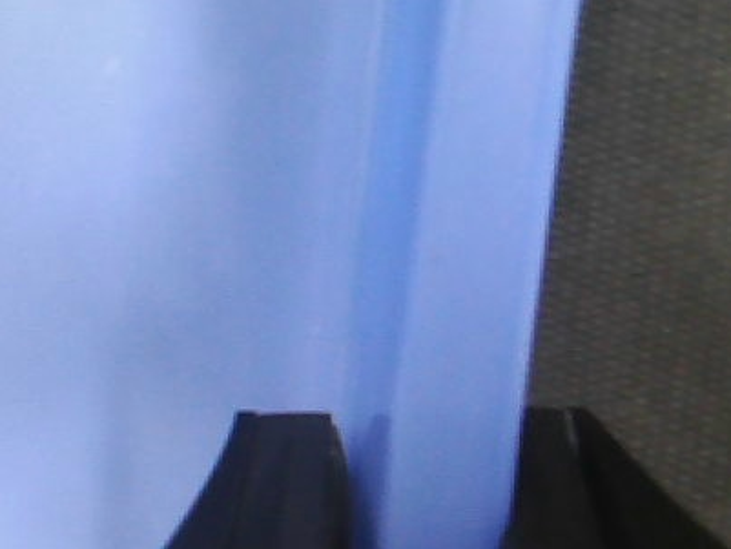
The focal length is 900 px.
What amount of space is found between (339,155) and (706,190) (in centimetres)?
5.7

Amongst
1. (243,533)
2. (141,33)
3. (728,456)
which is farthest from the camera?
(728,456)

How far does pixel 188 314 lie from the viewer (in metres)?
0.13

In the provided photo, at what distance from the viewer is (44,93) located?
0.12 m

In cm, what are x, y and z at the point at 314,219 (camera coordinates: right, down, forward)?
(-0.8, -0.8, 13.3)

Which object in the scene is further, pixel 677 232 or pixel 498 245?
pixel 677 232

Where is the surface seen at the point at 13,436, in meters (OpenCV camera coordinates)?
(-0.051, 0.023, 0.136)

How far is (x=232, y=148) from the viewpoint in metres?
0.12

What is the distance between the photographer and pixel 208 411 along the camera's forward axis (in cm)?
13.8

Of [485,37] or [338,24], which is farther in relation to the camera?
[338,24]

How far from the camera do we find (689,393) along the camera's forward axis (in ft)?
0.48

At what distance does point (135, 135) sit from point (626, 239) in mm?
75

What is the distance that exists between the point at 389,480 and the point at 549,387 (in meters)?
0.06

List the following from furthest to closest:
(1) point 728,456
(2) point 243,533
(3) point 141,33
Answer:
(1) point 728,456 → (3) point 141,33 → (2) point 243,533

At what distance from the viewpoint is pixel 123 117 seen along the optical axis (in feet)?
0.41

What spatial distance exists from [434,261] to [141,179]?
0.05 meters

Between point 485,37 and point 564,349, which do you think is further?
point 564,349

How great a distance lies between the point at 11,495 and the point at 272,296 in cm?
4.8

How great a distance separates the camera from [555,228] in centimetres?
14.3

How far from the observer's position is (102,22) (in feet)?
0.40

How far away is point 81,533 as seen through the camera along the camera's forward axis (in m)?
0.14

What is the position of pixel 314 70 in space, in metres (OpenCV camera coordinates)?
(-0.007, -0.029, 0.127)
